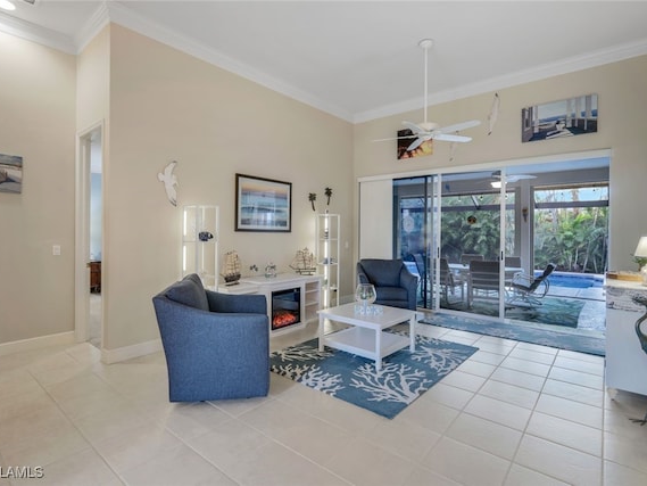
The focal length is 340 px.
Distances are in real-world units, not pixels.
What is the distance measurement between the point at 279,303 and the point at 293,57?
3329mm

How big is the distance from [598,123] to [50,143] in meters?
6.83

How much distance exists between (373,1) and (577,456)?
13.4 ft

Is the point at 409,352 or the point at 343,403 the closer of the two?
the point at 343,403

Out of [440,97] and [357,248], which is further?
[357,248]

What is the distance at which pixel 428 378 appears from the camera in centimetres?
314

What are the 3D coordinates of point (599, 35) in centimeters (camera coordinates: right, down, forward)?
(323, -242, 388)

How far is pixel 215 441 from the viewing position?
2225mm

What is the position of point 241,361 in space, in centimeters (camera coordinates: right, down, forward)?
(-65, 94, 268)

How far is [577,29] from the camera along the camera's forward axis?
376 cm

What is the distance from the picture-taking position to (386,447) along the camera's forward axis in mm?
2144

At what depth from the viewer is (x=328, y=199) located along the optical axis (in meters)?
6.27

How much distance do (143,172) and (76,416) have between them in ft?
7.94

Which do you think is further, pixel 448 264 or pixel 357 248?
pixel 357 248

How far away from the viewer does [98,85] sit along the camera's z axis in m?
3.75

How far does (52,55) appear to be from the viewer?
4052 millimetres

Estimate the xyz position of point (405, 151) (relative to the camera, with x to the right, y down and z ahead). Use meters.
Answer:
(1.49, -1.65, 6.07)

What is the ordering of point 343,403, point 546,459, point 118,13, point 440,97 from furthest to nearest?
point 440,97
point 118,13
point 343,403
point 546,459

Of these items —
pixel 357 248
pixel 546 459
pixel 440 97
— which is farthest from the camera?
pixel 357 248

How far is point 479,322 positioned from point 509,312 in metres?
1.05

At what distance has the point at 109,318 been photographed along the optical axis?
3552 mm

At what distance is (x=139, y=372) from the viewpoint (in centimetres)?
333

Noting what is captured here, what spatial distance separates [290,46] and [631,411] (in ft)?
16.4
